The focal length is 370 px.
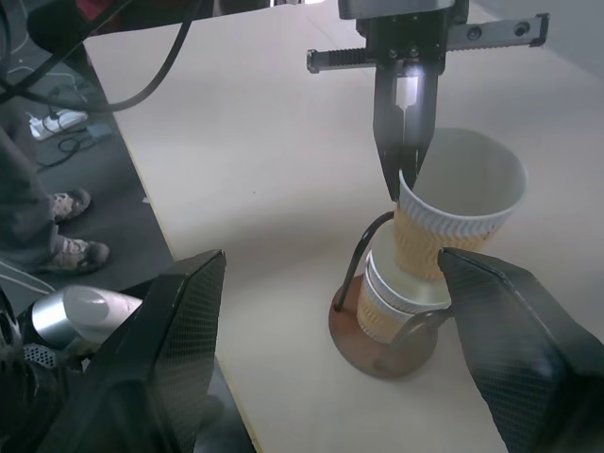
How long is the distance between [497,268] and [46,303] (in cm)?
51.6

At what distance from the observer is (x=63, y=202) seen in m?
1.284

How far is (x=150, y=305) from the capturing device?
69 mm

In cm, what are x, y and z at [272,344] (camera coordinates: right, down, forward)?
(-2.3, 10.9, 34.5)

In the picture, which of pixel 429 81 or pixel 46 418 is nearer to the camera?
pixel 429 81

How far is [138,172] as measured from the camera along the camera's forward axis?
1.518 feet

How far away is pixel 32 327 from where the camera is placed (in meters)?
0.433

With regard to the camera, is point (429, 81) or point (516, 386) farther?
point (429, 81)

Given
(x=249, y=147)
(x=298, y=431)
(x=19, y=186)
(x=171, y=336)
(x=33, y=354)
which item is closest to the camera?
(x=171, y=336)

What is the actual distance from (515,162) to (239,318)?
0.263 metres

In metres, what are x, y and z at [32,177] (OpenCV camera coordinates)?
(-0.693, -0.129, 0.967)

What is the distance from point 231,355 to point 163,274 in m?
0.281

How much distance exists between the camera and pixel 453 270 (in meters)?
0.097

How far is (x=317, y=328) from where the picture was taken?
35.6cm

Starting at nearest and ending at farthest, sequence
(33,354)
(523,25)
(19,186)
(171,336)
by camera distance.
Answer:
1. (171,336)
2. (523,25)
3. (33,354)
4. (19,186)

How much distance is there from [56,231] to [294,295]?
103.9 cm

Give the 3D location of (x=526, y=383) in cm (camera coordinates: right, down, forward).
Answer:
(4.1, 2.8, 6.6)

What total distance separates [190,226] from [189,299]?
0.361 m

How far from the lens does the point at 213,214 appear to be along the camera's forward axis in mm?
432

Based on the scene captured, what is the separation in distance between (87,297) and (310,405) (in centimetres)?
33.2

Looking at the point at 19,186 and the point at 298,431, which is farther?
the point at 19,186

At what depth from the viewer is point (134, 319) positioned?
6.6 cm

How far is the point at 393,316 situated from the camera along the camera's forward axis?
28.8 centimetres
